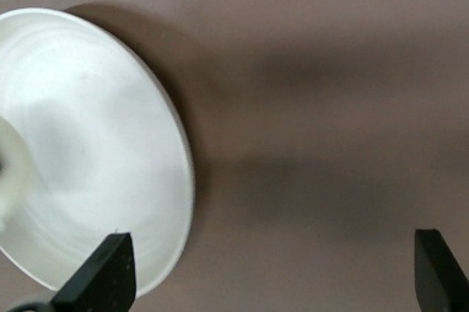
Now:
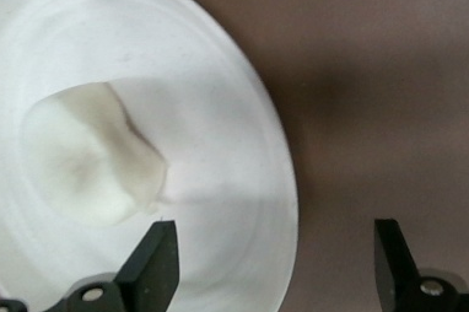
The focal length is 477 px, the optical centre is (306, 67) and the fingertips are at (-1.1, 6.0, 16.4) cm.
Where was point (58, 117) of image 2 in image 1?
[34, 116]
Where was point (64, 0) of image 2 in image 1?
[39, 34]
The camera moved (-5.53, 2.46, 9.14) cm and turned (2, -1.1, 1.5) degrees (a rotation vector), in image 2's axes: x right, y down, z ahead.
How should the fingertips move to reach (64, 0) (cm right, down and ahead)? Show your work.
Match in image 1: (39, 34)
Lens distortion: small
Corrected for the turn = (39, 34) rotated by (-2, 1.1, -1.5) degrees = (51, 58)
Parallax in y = 58 - 0 = 58 px
Pixels from centre = 58 - 67 = -9 px
Depth = (focal length · move down - pixels from centre · move ahead) / parallax = (477 · 2.46 - (-9) · 9.14) / 58 = (1173.42 - (-82.26)) / 58 = 1255.68 / 58 = 21.6 cm
Right of the camera = (x - centre x) · depth / focal length = (64 - 306) · 21.6 / 477 = -11.0 cm
Down from the camera = (y - centre y) · depth / focal length = (0 - 67) · 21.6 / 477 = -3.0 cm
From the fingertips = (right, down, depth) - fingertips = (-11.0, -3.0, 21.6) - (-1.1, 6.0, 16.4) = (-9.9, -9.0, 5.2) cm
Would the fingertips close on that exact spot? no
